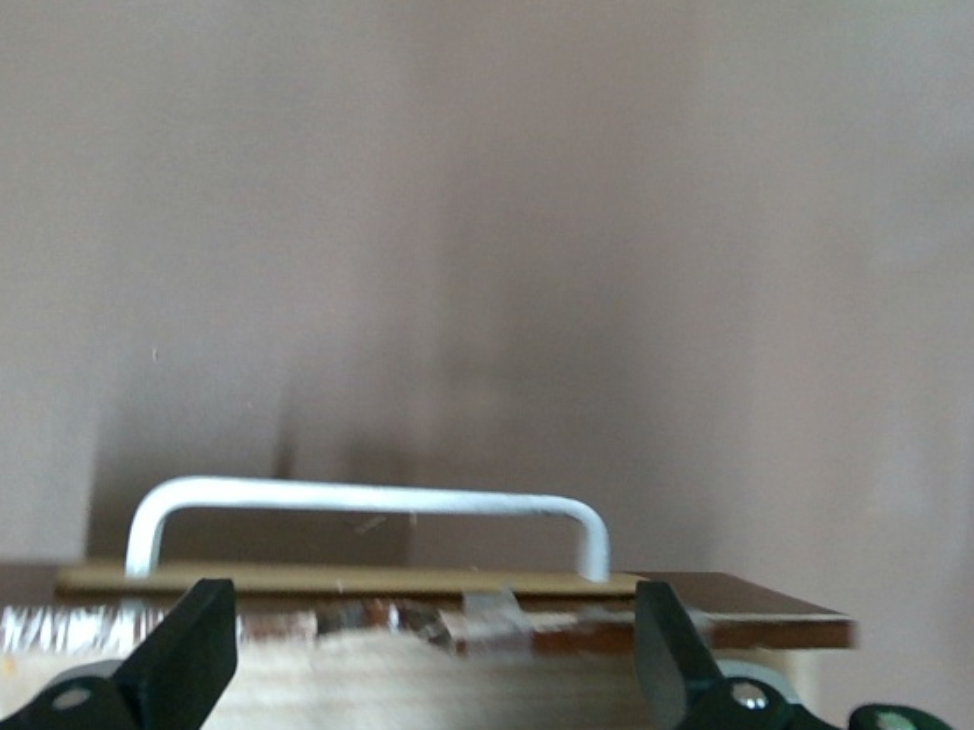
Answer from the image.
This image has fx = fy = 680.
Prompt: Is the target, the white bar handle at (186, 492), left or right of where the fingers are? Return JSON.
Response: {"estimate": "left"}

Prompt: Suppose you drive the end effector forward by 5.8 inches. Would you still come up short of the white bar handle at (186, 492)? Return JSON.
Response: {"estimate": false}

